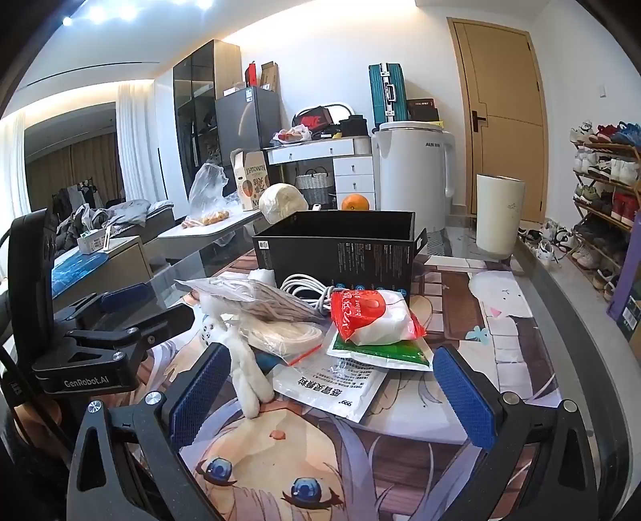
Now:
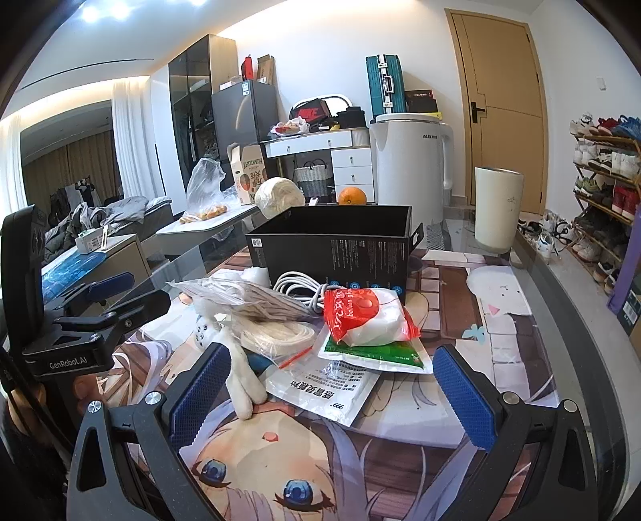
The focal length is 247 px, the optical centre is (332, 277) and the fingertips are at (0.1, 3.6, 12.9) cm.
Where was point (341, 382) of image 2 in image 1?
[349, 380]
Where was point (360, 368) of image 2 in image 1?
[368, 366]
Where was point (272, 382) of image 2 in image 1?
[279, 381]
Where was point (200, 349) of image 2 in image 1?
[203, 348]
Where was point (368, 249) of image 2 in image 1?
[374, 253]
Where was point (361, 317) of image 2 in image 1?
[369, 316]
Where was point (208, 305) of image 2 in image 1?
[215, 305]
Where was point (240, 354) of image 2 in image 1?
[248, 353]
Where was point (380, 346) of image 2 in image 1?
[387, 346]
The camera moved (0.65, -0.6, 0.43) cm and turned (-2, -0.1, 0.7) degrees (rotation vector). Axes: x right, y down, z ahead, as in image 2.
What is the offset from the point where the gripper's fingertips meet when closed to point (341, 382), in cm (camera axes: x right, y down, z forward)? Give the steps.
Same point in image 1: (349, 380)
Lens distortion: small
With the camera's turn undone = (349, 380) rotated by (2, 0.1, -0.7) degrees = (350, 370)
Parallax in y = 370 − 382 = -12 px
Pixels from centre = 370 − 277 = 93 px
Depth = (focal length × move down − pixels from centre × move ahead) / parallax = (247 × (-0.6) − 93 × 0.43) / (-12) = (-148.2 − 39.99) / (-12) = -188.19 / (-12) = 15.7 cm
Right of the camera ≈ 0.6 cm
Down from the camera ≈ 7.1 cm
From the fingertips = (right, down, depth) − fingertips = (0.6, 7.1, 15.7) − (0.1, 3.6, 12.9) = (0.5, 3.5, 2.8) cm
Would closing now pinch that exact spot? no
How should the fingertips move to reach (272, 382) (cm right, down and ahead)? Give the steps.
Same point in image 1: (279, 381)
Lens distortion: too large to triangulate
Depth by eye ≈ 16.7 cm
Right of the camera ≈ -4.5 cm
Down from the camera ≈ 7.8 cm
From the fingertips = (right, down, depth) − fingertips = (-4.5, 7.8, 16.7) − (0.1, 3.6, 12.9) = (-4.6, 4.2, 3.8) cm
Would closing now pinch that exact spot? no
